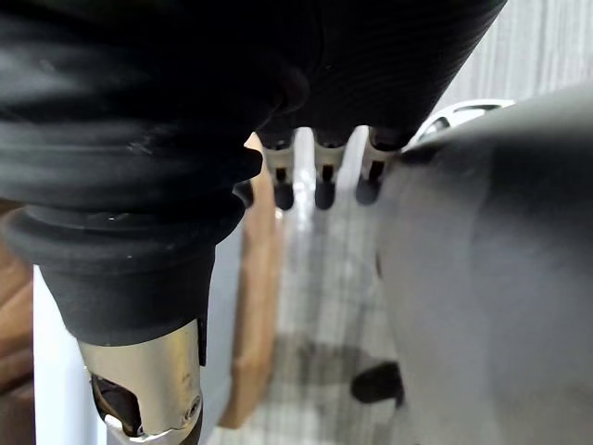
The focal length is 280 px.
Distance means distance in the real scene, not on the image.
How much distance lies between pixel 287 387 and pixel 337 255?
31.2 cm

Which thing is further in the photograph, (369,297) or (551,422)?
(369,297)

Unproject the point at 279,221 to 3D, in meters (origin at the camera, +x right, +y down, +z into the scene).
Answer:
(-0.019, -0.026, 0.571)

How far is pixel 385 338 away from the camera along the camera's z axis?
1.844 ft

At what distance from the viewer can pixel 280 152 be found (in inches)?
6.08

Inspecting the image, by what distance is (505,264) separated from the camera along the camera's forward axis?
0.304 ft

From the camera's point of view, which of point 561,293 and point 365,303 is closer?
point 561,293

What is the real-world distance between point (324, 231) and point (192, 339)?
496 millimetres

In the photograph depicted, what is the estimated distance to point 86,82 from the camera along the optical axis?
0.040m

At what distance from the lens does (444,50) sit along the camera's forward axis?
0.226 ft

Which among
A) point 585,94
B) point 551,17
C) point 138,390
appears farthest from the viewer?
point 551,17

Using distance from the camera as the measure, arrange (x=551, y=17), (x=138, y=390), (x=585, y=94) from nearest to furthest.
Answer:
(x=138, y=390)
(x=585, y=94)
(x=551, y=17)

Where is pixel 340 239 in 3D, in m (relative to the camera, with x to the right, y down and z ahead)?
(0.103, 0.011, 0.556)

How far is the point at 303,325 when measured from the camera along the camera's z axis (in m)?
0.587

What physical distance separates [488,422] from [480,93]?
22.47 inches

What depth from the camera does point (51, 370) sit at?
0.145 meters

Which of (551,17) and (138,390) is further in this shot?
(551,17)

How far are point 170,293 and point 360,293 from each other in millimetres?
536

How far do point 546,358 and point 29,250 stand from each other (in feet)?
0.408

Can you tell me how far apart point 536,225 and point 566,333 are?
0.032m

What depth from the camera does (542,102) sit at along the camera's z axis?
105mm

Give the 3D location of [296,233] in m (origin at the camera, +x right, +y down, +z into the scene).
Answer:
(0.017, -0.002, 0.569)

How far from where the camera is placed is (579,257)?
0.072 m
